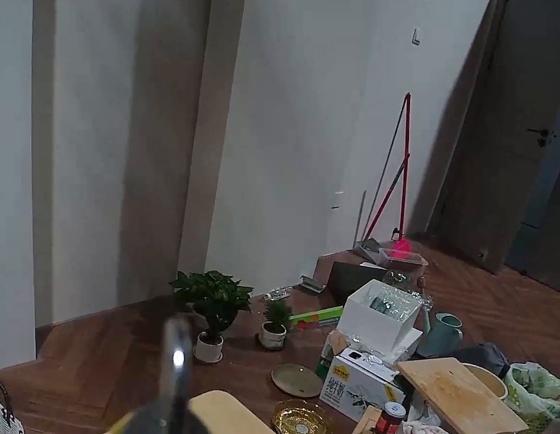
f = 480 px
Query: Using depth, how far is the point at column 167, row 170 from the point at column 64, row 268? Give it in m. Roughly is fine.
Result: 0.6 meters
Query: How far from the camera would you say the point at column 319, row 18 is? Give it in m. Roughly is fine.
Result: 2.1 meters
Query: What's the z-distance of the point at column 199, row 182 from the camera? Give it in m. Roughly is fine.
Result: 2.0 meters
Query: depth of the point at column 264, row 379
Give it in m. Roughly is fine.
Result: 1.8 meters
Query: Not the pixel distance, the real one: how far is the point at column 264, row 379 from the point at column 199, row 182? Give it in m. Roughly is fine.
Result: 0.9 meters
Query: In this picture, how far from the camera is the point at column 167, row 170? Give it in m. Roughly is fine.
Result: 2.0 meters
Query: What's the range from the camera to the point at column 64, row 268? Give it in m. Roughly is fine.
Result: 1.7 meters
